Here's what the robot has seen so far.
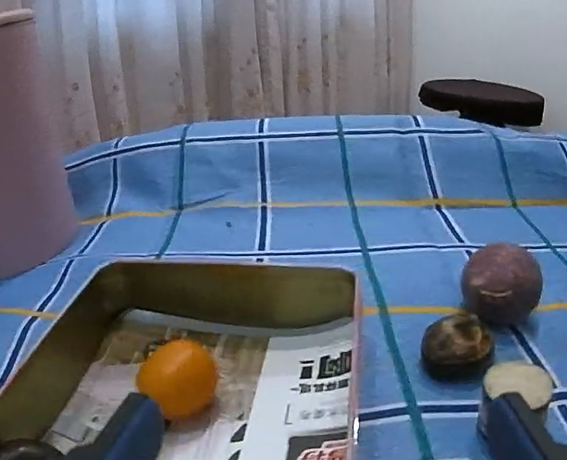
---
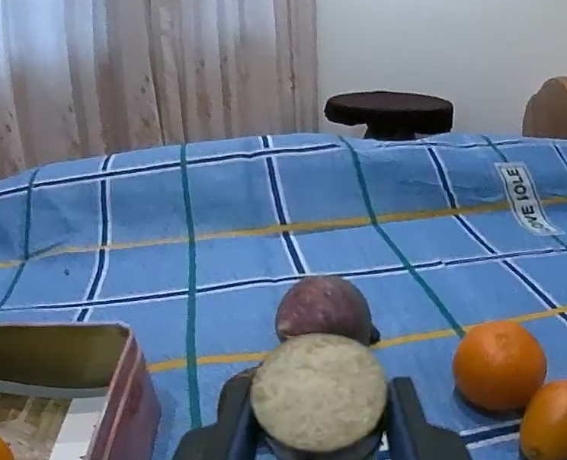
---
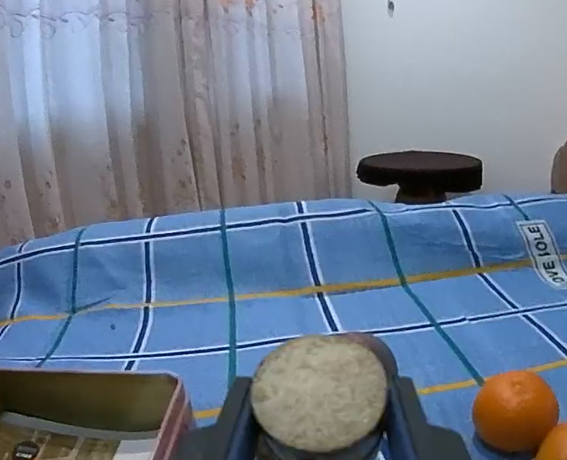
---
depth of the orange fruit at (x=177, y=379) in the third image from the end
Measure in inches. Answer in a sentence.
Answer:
The orange fruit at (x=177, y=379) in the third image from the end is at a depth of 7.7 inches.
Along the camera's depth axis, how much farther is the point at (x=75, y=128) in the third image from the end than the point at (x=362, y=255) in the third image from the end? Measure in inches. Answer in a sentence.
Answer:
The offset in depth of the point at (x=75, y=128) in the third image from the end relative to the point at (x=362, y=255) in the third image from the end is 25.9 inches.
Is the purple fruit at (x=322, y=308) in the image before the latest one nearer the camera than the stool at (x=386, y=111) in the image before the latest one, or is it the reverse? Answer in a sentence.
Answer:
Out of the purple fruit at (x=322, y=308) in the image before the latest one and the stool at (x=386, y=111) in the image before the latest one, closest to the camera is the purple fruit.
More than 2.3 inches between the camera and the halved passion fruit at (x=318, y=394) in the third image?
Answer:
Yes
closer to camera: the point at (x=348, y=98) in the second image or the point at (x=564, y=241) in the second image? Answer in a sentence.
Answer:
Between the point at (x=348, y=98) in the second image and the point at (x=564, y=241) in the second image, the one closer to the camera is the point at (x=564, y=241) in the second image.
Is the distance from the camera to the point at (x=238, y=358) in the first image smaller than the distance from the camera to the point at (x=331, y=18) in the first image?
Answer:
Yes
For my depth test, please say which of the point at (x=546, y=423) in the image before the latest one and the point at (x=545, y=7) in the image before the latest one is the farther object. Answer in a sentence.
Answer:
Of the point at (x=546, y=423) in the image before the latest one and the point at (x=545, y=7) in the image before the latest one, the more remote from the camera is the point at (x=545, y=7) in the image before the latest one.
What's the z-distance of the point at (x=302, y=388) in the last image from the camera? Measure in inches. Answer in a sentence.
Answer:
The point at (x=302, y=388) in the last image is at a depth of 4.2 inches.
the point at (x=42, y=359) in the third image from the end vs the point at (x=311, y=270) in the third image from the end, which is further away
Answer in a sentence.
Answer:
Of the point at (x=42, y=359) in the third image from the end and the point at (x=311, y=270) in the third image from the end, the more remote from the camera is the point at (x=311, y=270) in the third image from the end.
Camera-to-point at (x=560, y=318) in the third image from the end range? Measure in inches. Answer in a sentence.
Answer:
The point at (x=560, y=318) in the third image from the end is at a depth of 9.9 inches.
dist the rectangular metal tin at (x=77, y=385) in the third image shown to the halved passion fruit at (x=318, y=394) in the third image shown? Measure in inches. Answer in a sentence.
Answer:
Taking depth into account, the rectangular metal tin at (x=77, y=385) in the third image shown and the halved passion fruit at (x=318, y=394) in the third image shown are 7.5 inches apart.
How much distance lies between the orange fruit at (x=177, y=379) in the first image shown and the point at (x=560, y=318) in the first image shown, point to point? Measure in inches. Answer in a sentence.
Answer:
Between the orange fruit at (x=177, y=379) in the first image shown and the point at (x=560, y=318) in the first image shown, the distance is 9.0 inches.
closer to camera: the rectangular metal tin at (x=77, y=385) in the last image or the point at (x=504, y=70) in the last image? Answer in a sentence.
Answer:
The rectangular metal tin at (x=77, y=385) in the last image and the point at (x=504, y=70) in the last image differ in depth, and the closer of them is the rectangular metal tin at (x=77, y=385) in the last image.
